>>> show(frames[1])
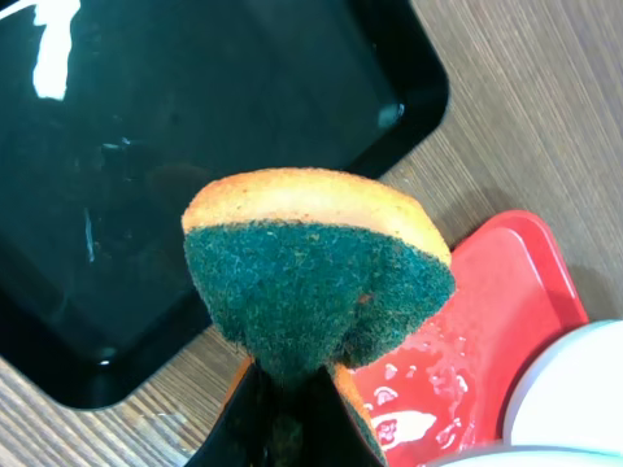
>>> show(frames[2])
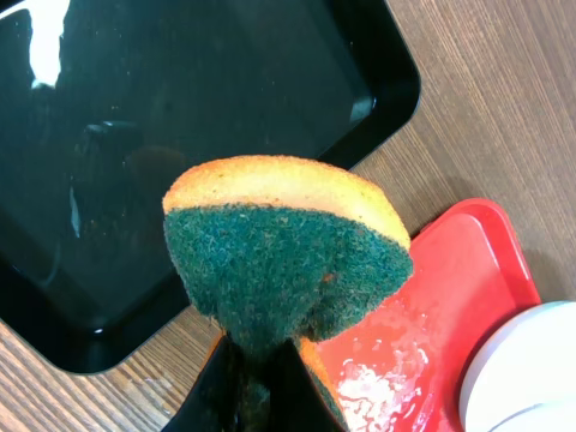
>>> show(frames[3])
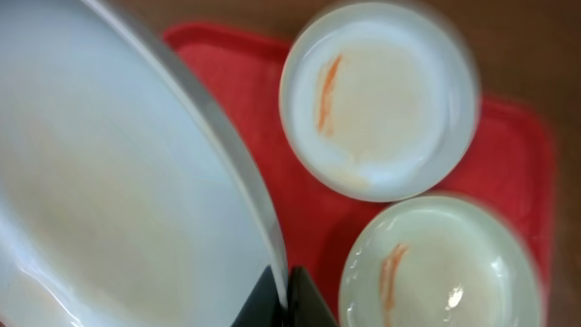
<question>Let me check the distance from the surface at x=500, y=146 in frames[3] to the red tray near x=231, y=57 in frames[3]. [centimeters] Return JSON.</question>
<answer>{"value_cm": 28.7}</answer>
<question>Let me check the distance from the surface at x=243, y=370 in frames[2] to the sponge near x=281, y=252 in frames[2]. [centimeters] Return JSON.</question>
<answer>{"value_cm": 2.4}</answer>
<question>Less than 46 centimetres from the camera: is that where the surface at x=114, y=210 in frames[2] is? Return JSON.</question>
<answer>{"value": true}</answer>
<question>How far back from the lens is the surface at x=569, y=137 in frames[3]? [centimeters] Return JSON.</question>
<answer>{"value_cm": 33.8}</answer>
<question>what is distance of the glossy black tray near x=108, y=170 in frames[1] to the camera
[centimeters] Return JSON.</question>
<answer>{"value_cm": 22.0}</answer>
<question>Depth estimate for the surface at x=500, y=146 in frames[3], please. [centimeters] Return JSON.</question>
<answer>{"value_cm": 32.4}</answer>
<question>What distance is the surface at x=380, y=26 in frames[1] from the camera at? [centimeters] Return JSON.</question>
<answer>{"value_cm": 25.0}</answer>
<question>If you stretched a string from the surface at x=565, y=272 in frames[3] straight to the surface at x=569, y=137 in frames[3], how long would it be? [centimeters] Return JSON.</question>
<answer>{"value_cm": 13.9}</answer>
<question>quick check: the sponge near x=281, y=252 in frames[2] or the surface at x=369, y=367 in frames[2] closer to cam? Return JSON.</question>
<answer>{"value": "sponge near x=281, y=252 in frames[2]"}</answer>
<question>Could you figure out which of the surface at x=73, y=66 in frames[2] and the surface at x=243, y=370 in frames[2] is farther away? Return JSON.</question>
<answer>{"value": "surface at x=73, y=66 in frames[2]"}</answer>
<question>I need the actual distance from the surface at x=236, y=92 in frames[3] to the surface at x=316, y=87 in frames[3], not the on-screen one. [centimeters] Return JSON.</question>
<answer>{"value_cm": 7.7}</answer>
